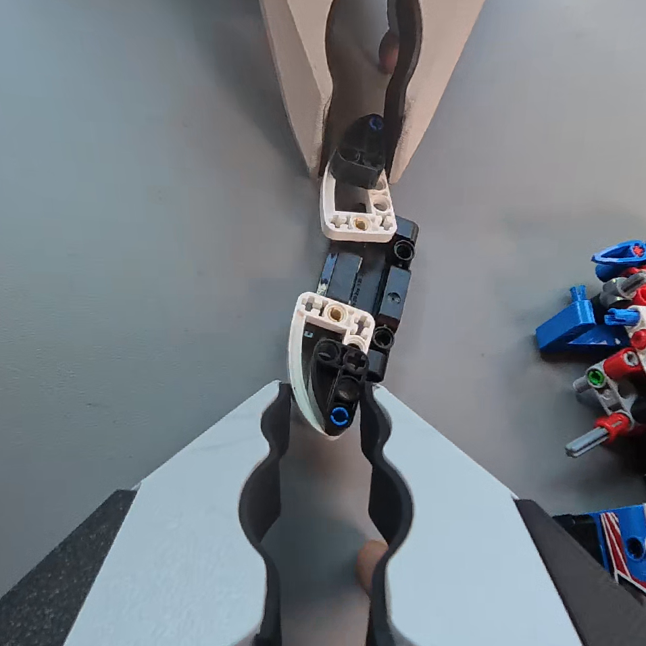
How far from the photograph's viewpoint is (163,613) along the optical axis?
0.218ft

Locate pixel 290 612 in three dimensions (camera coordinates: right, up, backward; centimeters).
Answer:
(-0.9, -7.8, -13.2)

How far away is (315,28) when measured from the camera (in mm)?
172

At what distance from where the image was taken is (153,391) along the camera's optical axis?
151 millimetres

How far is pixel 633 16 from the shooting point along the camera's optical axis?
0.283 m

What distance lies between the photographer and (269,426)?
115 mm

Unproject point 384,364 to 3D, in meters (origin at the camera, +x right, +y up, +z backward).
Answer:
(0.019, -0.015, -0.165)

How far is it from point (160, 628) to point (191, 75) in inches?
7.20

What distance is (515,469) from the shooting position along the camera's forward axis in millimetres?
168

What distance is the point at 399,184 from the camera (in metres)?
0.206

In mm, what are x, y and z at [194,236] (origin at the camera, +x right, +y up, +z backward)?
(-39, 23, -177)

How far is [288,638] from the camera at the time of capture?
0.424 ft

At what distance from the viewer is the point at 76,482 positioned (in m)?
0.136
